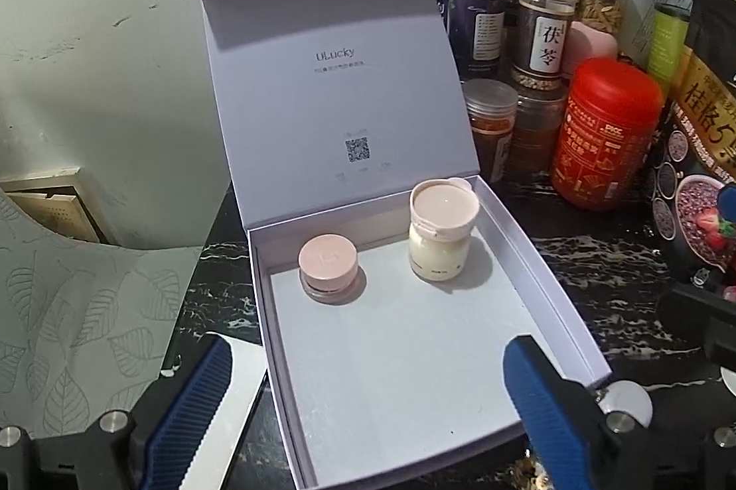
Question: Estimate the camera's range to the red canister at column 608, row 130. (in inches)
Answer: Roughly 13 inches from the viewpoint.

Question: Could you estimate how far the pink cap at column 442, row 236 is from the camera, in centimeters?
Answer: The camera is 32 centimeters from the pink cap at column 442, row 236.

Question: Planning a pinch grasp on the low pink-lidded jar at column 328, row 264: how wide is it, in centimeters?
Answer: Something like 5 centimeters.

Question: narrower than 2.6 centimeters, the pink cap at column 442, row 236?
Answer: no

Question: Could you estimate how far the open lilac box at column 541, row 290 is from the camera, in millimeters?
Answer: Its depth is about 313 millimeters.

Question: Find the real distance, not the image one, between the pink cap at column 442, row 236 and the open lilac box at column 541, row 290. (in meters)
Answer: Roughly 0.10 meters in a straight line.

